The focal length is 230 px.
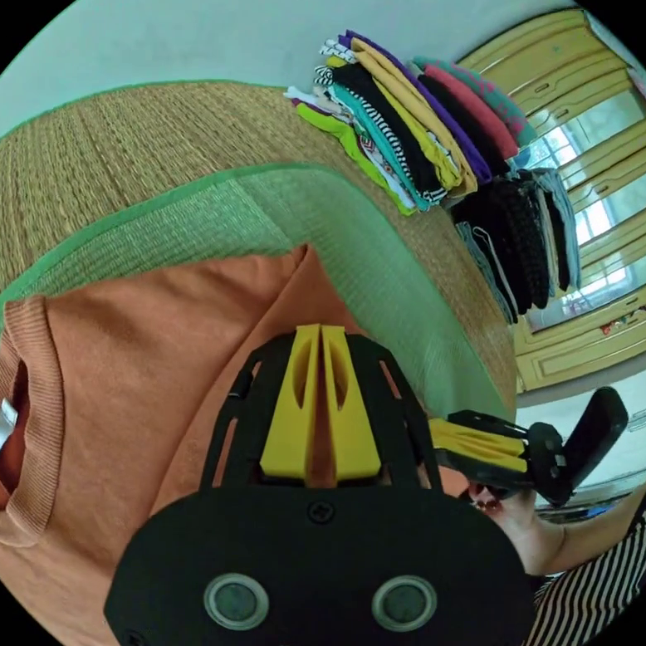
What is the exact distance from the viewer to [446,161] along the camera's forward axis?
0.301 metres

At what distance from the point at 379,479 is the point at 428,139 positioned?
17.36 inches

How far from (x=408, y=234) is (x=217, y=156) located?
1.056 ft

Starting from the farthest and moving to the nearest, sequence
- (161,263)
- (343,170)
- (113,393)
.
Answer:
(343,170)
(161,263)
(113,393)

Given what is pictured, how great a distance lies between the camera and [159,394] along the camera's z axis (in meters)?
0.110

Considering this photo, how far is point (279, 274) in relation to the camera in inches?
6.73

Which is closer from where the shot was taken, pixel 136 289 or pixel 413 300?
pixel 136 289

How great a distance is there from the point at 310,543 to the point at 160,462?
112 millimetres

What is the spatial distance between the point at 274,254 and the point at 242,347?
0.299 ft

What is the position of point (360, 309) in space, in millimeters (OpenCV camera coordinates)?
(39, -14, 239)

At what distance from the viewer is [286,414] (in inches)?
3.00

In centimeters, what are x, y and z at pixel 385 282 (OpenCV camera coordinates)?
(7.8, -5.1, 28.5)

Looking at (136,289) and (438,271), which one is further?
(438,271)

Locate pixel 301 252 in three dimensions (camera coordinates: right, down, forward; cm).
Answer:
(-1.7, -5.7, 18.4)

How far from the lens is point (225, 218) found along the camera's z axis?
179mm

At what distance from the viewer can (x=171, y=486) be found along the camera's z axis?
0.315 feet

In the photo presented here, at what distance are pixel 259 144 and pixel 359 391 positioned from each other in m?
0.314

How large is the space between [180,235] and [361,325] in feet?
0.597

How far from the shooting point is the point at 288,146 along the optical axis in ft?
0.915

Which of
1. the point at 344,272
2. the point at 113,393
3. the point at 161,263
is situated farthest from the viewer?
the point at 344,272

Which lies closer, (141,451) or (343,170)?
(141,451)

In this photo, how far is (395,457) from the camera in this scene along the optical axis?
6.2 centimetres

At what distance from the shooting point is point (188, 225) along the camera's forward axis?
0.519 feet
